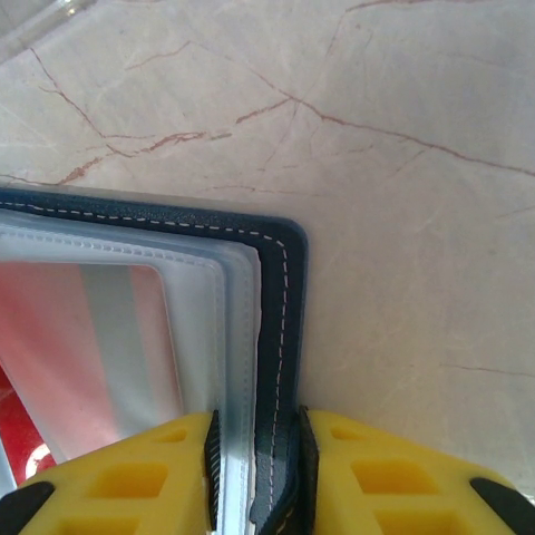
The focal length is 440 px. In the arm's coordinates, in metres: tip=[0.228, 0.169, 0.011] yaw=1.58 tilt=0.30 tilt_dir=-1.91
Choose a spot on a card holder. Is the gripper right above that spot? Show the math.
Card holder: pixel (275, 240)
Spot straight below the gripper: (259, 434)
Offset right in the image ≈ 0.002 m
Offset up in the image ≈ 0.042 m
Image right, in the arm's axes = (cos(yaw), sin(yaw)) = (cos(1.58), sin(1.58)) = (-0.009, 1.000)
Image up, in the arm's axes = (-sin(yaw), cos(yaw)) = (-1.000, -0.009)
Move = offset right · image right + offset up · image up = 0.002 · (-0.009, 1.000) + 0.042 · (-1.000, -0.009) = (-0.042, 0.002) m
New position = tip + move = (0.228, 0.169) + (-0.042, 0.002) = (0.186, 0.171) m
Length of the move = √((-0.042)² + 0.002²) = 0.042 m
Lined up (within 0.02 m)? 0.042 ≥ 0.02, so no
